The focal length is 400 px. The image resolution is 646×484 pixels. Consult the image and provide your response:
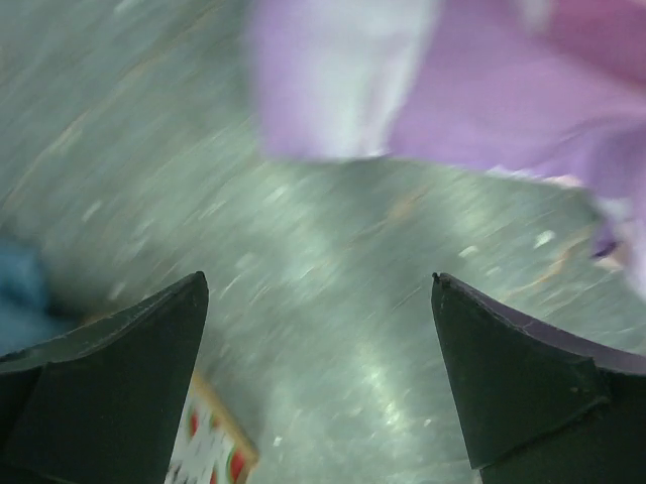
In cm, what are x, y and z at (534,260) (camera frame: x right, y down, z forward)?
(14.4, 1.2, 26.7)

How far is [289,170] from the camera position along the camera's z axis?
26.1 centimetres

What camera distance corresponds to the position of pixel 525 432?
83 millimetres

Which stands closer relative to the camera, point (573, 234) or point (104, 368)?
point (104, 368)

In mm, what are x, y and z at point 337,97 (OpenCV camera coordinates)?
(8, -79, 212)

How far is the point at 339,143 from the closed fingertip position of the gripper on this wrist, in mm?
115

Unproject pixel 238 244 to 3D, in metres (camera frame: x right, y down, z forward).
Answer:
(-0.063, 0.001, 0.296)

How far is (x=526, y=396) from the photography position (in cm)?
8.2

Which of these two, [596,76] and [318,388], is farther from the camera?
[318,388]

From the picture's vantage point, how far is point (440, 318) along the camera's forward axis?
0.461ft

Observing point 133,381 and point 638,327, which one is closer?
point 133,381

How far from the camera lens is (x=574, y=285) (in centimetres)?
27.1

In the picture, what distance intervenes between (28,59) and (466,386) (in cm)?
31.0

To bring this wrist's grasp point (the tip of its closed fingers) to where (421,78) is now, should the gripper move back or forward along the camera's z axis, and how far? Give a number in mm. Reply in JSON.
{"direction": "forward", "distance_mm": 35}

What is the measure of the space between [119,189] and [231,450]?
0.29 metres

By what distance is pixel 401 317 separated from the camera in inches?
12.09

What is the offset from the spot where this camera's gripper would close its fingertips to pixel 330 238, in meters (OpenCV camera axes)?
(0.007, -0.020, 0.132)

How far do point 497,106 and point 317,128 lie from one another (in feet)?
0.32

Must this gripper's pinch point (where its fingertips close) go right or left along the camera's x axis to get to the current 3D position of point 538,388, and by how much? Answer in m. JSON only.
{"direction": "right", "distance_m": 0.045}

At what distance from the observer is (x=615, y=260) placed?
25.3cm

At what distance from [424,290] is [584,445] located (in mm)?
228

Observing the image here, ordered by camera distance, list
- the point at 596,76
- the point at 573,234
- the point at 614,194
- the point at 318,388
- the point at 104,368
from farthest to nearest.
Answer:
the point at 318,388
the point at 573,234
the point at 614,194
the point at 596,76
the point at 104,368

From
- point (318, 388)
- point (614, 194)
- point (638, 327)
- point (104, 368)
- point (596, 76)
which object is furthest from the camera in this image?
point (318, 388)

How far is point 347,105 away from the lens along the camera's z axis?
0.700 feet

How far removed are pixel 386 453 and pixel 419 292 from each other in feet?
0.67

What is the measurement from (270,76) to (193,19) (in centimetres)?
5.6

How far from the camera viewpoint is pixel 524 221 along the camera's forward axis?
0.833 ft
